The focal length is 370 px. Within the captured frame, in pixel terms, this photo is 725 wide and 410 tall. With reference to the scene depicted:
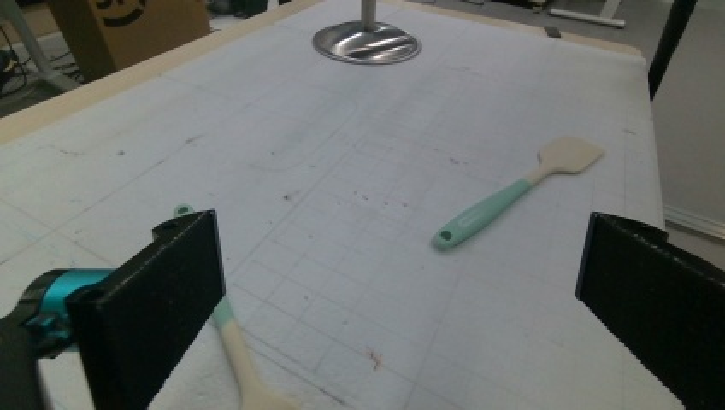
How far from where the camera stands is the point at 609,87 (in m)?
0.44

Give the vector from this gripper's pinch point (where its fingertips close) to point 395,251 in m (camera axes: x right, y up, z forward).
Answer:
(0.012, -0.024, 0.133)

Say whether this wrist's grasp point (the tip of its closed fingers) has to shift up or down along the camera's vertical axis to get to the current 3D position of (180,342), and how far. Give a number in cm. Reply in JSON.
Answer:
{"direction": "down", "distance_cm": 2.0}

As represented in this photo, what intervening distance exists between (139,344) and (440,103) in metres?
0.38

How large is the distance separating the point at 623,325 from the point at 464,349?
5.49 inches

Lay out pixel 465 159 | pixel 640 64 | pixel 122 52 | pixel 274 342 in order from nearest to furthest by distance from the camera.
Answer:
pixel 274 342 < pixel 465 159 < pixel 640 64 < pixel 122 52

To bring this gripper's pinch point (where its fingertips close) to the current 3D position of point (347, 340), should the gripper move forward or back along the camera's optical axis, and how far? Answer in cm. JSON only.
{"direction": "forward", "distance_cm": 8.8}

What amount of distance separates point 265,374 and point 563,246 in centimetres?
20.8

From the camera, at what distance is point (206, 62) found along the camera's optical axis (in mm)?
446

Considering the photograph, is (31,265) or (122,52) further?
(122,52)

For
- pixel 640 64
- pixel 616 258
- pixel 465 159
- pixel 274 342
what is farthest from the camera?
pixel 640 64

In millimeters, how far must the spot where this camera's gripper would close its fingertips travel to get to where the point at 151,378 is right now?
71

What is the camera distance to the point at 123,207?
265 mm

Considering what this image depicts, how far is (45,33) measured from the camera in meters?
2.03

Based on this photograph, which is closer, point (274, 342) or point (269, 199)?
point (274, 342)

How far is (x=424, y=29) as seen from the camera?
0.56 meters

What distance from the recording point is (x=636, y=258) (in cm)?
6.9

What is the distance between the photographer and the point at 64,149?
1.026 feet

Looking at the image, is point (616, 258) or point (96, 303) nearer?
point (96, 303)

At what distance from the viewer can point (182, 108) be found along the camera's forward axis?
367mm

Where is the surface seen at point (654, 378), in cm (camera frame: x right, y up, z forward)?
(15.3, -9.1, 19.3)

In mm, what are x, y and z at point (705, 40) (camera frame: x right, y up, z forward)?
(2228, 1074, 2406)

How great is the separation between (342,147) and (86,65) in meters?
1.75

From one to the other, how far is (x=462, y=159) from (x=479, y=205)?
0.06 meters

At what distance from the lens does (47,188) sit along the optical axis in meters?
0.28

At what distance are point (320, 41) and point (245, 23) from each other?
0.15 meters

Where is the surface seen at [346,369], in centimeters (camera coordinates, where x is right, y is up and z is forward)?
(-0.9, -8.5, 19.0)
